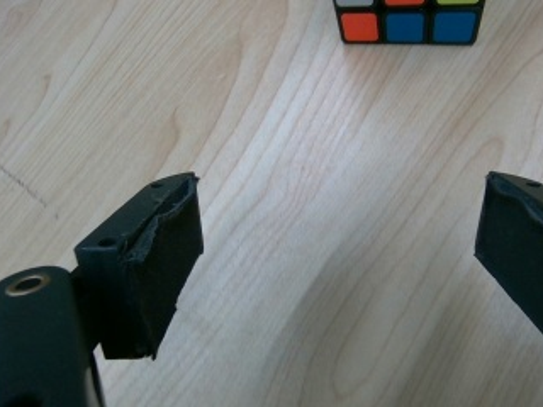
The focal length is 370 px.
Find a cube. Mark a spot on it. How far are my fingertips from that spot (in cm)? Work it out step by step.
Where the fingertips would meet: pixel (346, 210), depth ≈ 11.2 cm
Cube: pixel (408, 19), depth ≈ 14.6 cm
Ahead = object depth − fingertip depth = 14.6 − 11.2 = 3.4 cm
Right of the fingertips ≈ 2.8 cm
Down from the fingertips ≈ -7.5 cm
Distance = √(ahead² + right² + down²) = √(3.4² + 2.8² + (-7.5)²) = 8.7 cm
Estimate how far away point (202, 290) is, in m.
0.142
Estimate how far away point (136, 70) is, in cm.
19.4
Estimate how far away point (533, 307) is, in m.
0.080
